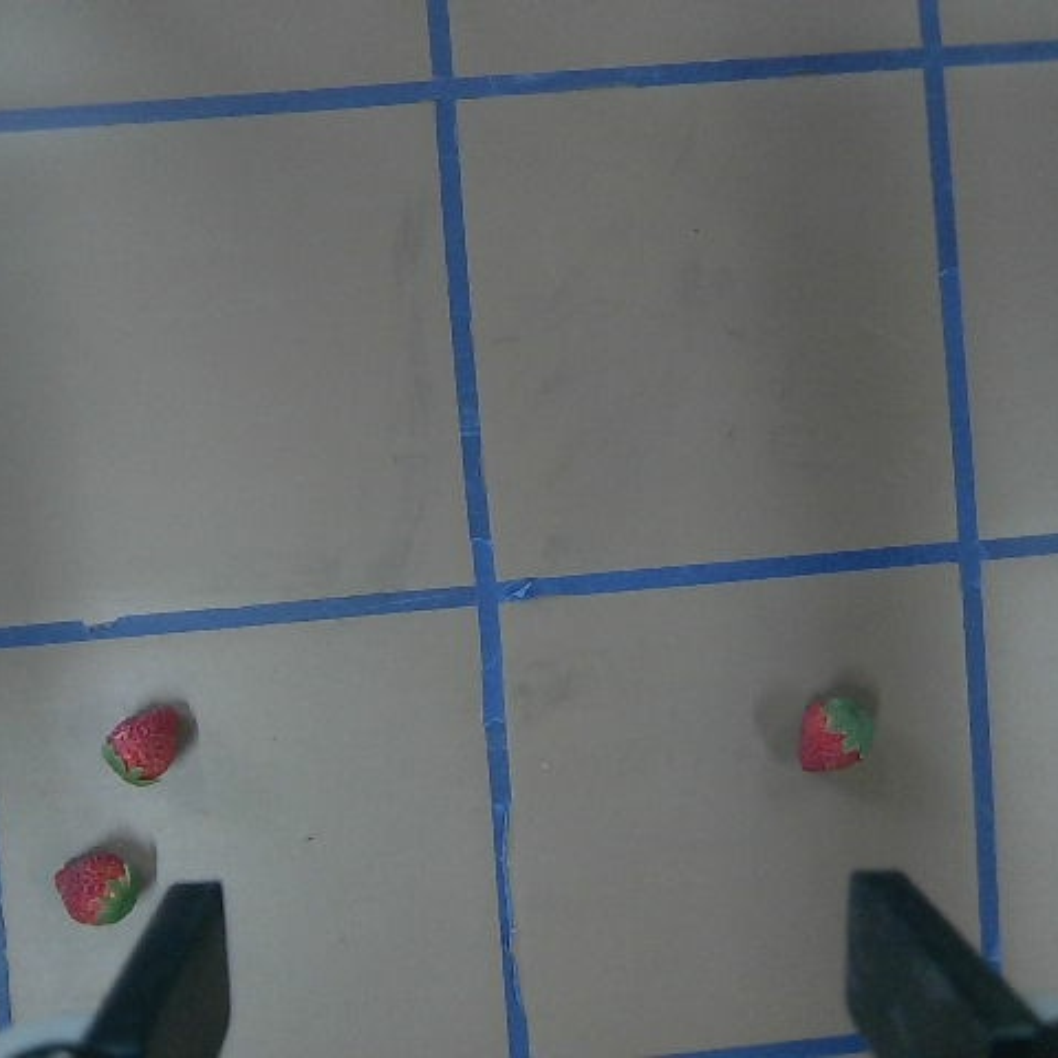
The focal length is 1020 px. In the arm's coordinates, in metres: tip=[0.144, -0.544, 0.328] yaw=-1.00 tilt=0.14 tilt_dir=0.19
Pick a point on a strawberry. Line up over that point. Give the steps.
Strawberry: at (838, 728)
Going straight down, the gripper lands at: (450, 674)
Error right in the image ≈ 0.177 m
Error up in the image ≈ -0.027 m
Image right, in the arm's axes = (cos(yaw), sin(yaw)) = (cos(-1.00), sin(-1.00)) = (0.540, -0.841)
Image up, in the arm's axes = (-sin(yaw), cos(yaw)) = (0.841, 0.540)
Move = error right × image right + error up × image up = 0.177 × (0.540, -0.841) + (-0.027) × (0.841, 0.540) = (0.073, -0.163) m
Target = tip + move = (0.144, -0.544) + (0.073, -0.163) = (0.217, -0.707) m
Length of the move = √(0.073² + (-0.163)²) = 0.179 m
Already lined up (within 0.02 m)? 0.179 ≥ 0.02, so no
